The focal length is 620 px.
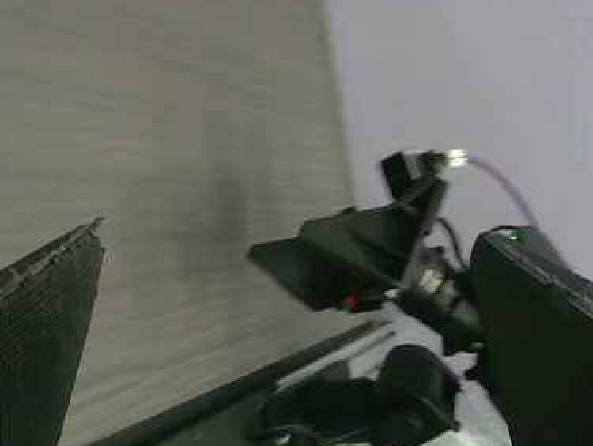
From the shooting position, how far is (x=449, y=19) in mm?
883

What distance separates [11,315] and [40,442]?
0.03 m

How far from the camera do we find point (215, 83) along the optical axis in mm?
584

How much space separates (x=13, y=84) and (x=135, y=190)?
4.69 inches

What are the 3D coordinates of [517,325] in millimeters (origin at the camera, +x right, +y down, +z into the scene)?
(42, 19, 119)

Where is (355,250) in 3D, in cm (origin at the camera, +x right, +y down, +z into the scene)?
(4.1, 1.9, 44.2)

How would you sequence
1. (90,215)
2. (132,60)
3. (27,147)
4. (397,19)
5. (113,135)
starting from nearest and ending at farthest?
(27,147) < (90,215) < (113,135) < (132,60) < (397,19)

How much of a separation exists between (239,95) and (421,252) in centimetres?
26.8

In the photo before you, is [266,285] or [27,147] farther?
[266,285]

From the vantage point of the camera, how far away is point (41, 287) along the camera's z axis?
0.379 ft

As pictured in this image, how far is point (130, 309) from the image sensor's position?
1.445 feet

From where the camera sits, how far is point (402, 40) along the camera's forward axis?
915 millimetres

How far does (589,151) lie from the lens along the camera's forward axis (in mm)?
801

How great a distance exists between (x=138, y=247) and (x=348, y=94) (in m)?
0.57

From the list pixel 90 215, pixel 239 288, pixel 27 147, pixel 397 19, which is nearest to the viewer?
pixel 27 147

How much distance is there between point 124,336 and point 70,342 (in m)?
0.31

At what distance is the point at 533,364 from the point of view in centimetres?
11.3

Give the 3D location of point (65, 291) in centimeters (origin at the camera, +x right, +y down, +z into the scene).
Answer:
(-4.7, 1.4, 12.8)

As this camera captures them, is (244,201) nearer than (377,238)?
No

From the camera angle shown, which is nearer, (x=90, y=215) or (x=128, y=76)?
(x=90, y=215)

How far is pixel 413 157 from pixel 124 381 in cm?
29.7

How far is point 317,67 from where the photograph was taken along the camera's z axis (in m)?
0.82

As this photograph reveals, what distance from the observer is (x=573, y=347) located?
0.317ft
